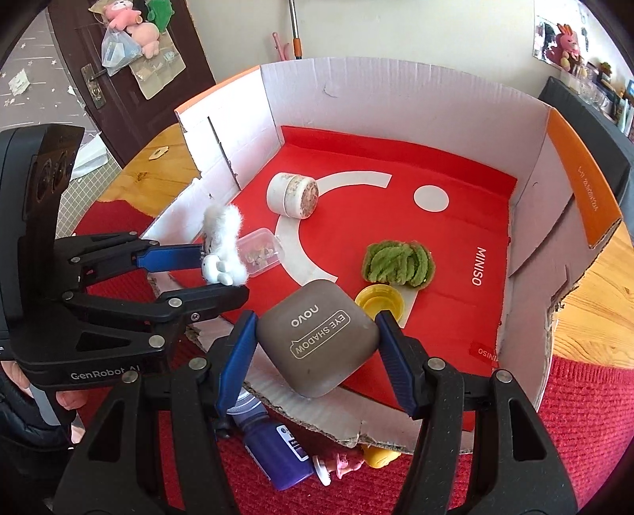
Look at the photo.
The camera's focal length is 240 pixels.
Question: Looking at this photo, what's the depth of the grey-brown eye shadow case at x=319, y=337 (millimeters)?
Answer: 104 millimeters

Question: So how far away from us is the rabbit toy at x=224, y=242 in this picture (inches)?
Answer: 5.0 inches

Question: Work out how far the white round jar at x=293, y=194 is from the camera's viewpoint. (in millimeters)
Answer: 182 millimeters

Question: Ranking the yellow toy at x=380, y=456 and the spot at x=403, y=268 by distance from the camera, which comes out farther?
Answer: the spot at x=403, y=268

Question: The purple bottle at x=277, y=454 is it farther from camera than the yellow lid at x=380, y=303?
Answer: no

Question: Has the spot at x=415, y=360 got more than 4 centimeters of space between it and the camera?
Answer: yes

